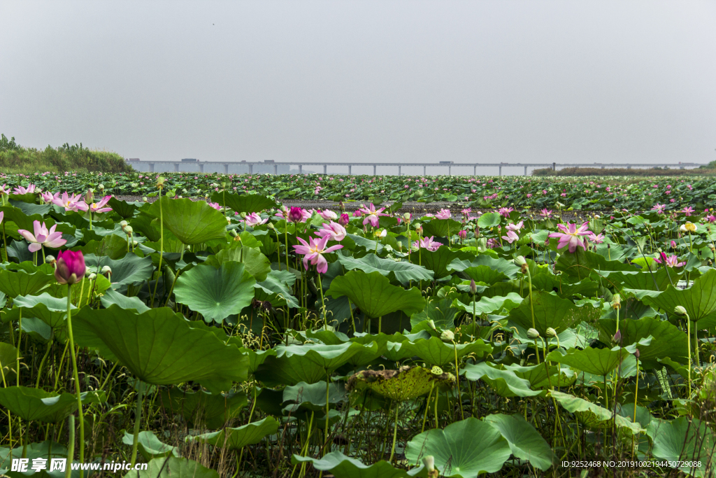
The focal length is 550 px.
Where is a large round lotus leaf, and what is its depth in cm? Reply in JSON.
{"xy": [159, 346], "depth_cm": 148.2}
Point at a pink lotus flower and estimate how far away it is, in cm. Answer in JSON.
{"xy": [316, 252], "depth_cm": 269.9}
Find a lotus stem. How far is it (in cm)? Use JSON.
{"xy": [137, 421], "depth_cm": 153.5}
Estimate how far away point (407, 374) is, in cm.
169.0
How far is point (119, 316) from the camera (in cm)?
145.3
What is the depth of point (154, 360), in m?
1.523
